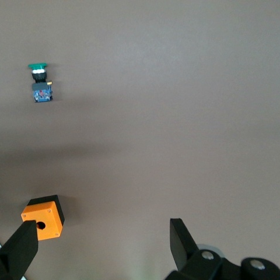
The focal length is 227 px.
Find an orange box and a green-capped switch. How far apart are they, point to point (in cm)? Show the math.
Orange box: pixel (44, 217), depth ≈ 51.2 cm
Green-capped switch: pixel (39, 83), depth ≈ 46.6 cm
Offset across the image ≈ 29.3 cm
Depth offset = 51.2 − 46.6 = 4.6 cm
Distance = √(offset across the image² + depth offset²) = √(29.3² + 4.6²) = 29.7 cm
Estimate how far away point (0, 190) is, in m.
0.557
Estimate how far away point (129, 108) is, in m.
0.515
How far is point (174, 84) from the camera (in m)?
0.504
